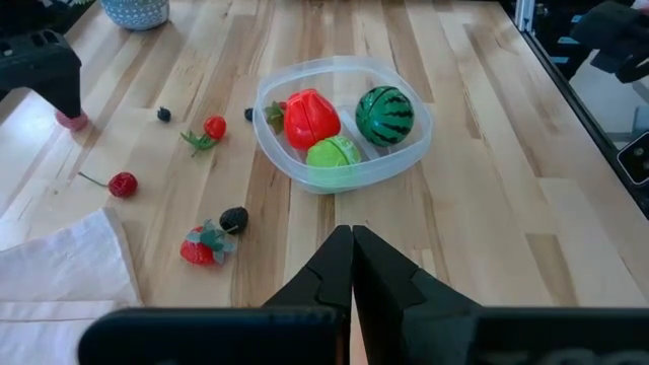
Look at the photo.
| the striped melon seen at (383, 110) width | 2 inches |
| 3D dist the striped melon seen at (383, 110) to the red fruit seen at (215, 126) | 7 inches |
